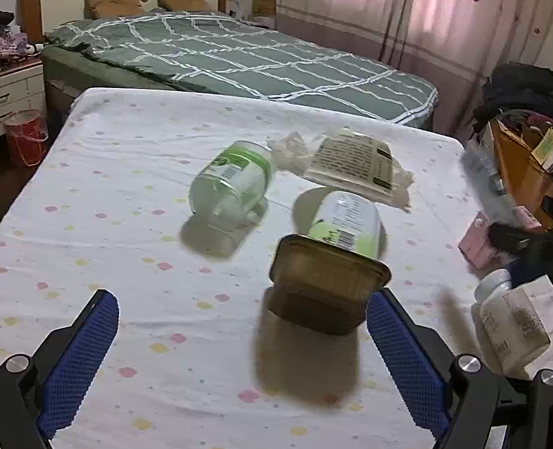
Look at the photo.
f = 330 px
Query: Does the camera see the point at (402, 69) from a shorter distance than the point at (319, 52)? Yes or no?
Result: no
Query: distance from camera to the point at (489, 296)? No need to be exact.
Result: ~24 cm
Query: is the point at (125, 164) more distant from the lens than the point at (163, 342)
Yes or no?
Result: yes
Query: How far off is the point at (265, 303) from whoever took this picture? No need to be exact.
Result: ~23 cm
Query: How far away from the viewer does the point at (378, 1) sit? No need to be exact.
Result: ~249 cm
